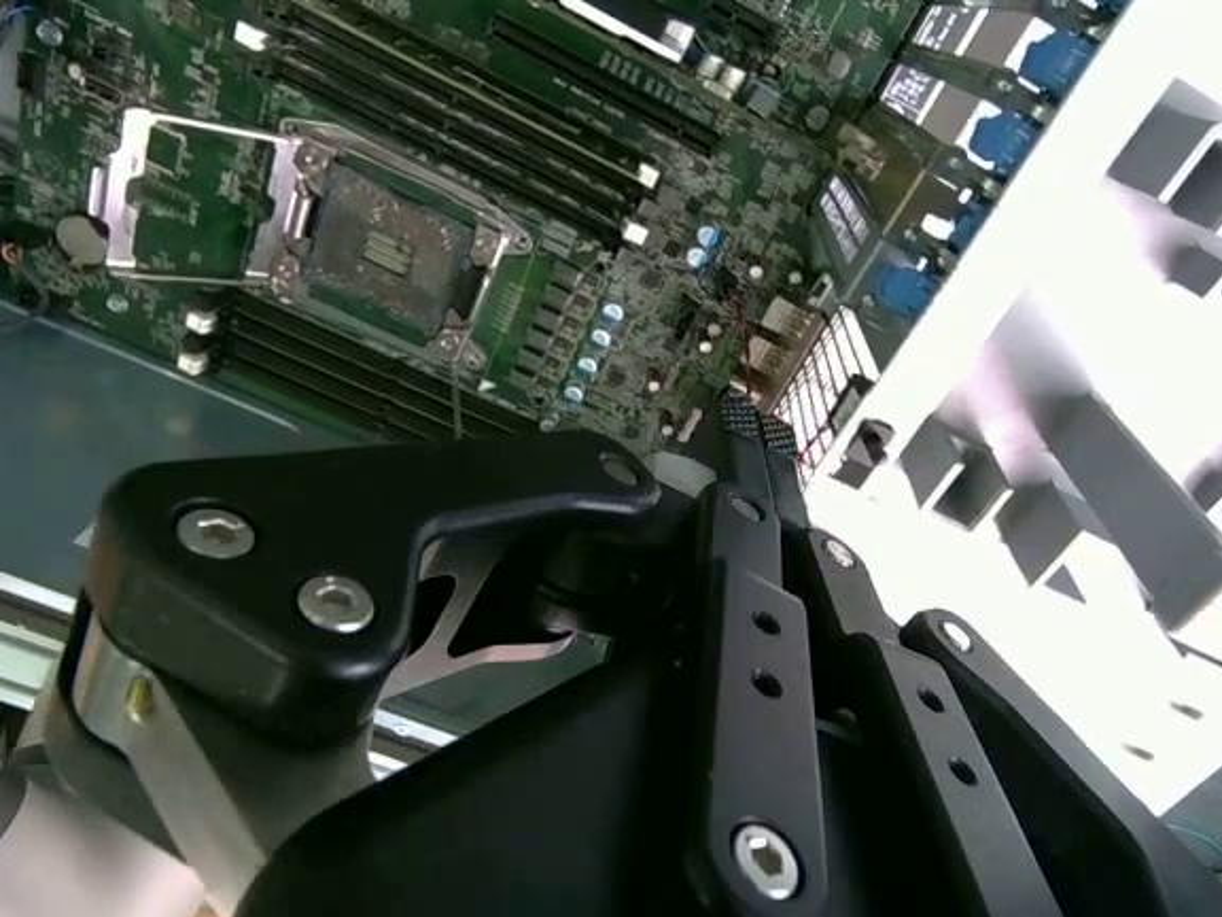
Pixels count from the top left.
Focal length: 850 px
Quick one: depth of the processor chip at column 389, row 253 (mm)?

I'd say 339 mm.

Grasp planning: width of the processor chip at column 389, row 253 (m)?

0.060 m or so.

